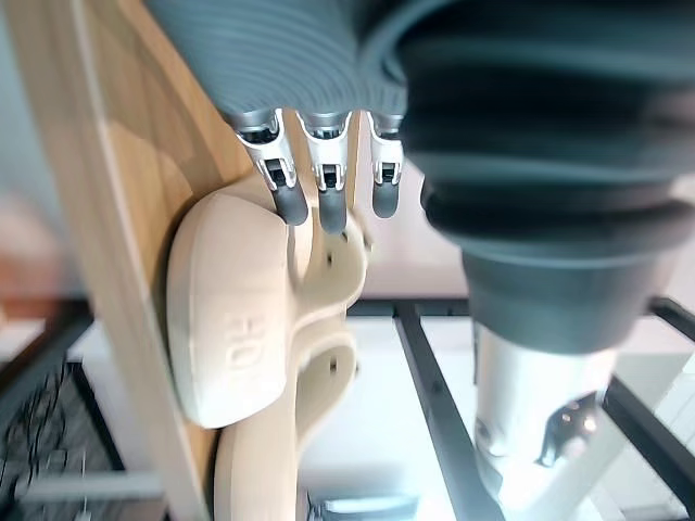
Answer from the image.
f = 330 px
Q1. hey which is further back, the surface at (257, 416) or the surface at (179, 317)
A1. The surface at (257, 416).

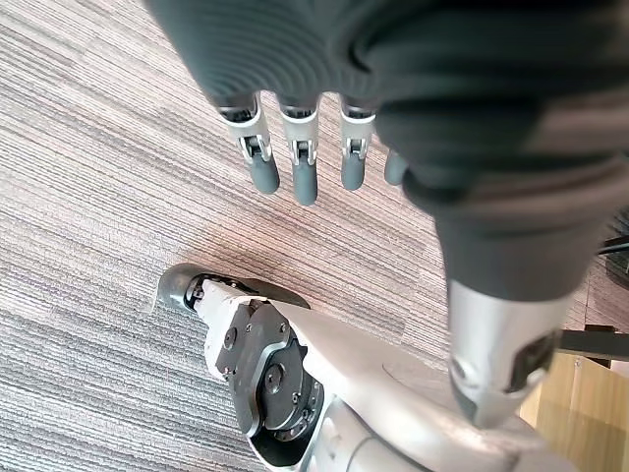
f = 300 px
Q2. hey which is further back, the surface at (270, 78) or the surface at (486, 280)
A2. The surface at (270, 78).

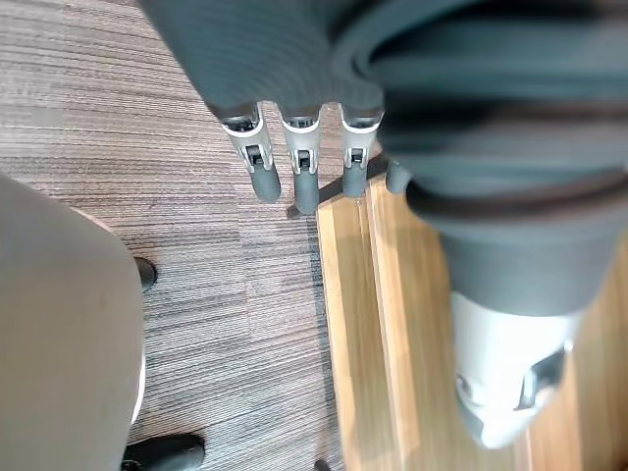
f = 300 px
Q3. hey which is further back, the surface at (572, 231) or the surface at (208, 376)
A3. The surface at (208, 376).

